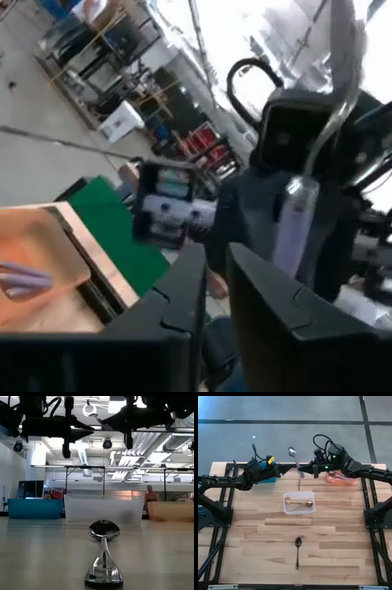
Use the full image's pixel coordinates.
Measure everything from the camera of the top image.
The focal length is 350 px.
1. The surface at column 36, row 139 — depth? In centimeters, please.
Maybe 335.5 centimeters.
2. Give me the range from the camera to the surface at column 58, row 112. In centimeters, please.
459.6 centimeters or so.
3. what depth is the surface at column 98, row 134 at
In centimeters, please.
About 529.1 centimeters from the camera.
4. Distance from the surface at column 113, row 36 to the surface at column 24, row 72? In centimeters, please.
Around 136.6 centimeters, point to point.
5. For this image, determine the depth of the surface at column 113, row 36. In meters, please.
5.003 meters.
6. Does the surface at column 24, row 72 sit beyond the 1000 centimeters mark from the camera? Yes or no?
no
